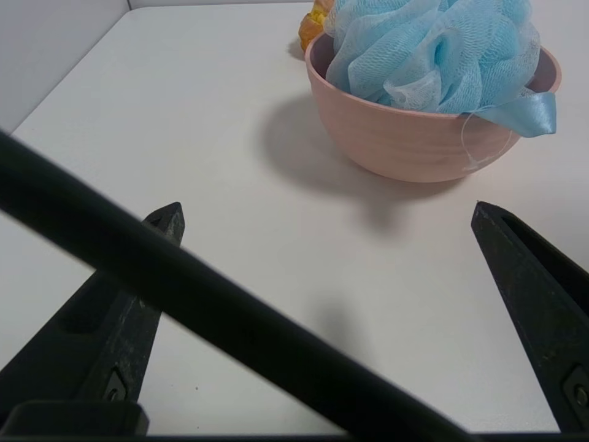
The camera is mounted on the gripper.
Which one is more in the foreground, the spot at pixel (80, 99) or the spot at pixel (361, 20)? Answer: The spot at pixel (361, 20) sits closer.
Work out how far the spot at pixel (150, 326) is from the camera's viewpoint. Answer: Somewhere near 9.1 cm.
What's nearer the camera in this picture, the spot at pixel (235, 21) or the spot at pixel (297, 190)? Answer: It's the spot at pixel (297, 190).
Depth of the spot at pixel (338, 69) from the viewer? Answer: It's about 21.8 cm away.
Please report the distance between the lens and the spot at pixel (428, 219). Answer: Roughly 24.7 cm from the viewpoint.
